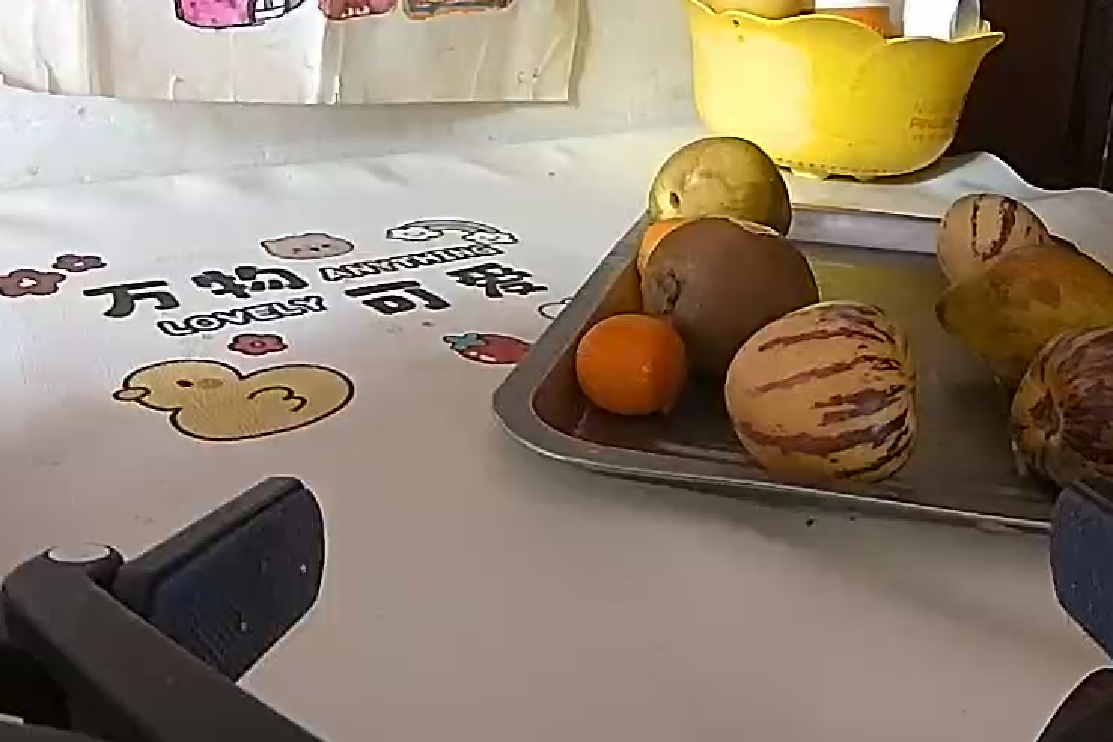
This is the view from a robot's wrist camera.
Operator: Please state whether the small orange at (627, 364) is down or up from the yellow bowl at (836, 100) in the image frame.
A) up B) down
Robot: B
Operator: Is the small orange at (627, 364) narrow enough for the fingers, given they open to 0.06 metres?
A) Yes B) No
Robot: A
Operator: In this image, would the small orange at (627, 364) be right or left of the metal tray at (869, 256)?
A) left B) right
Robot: A
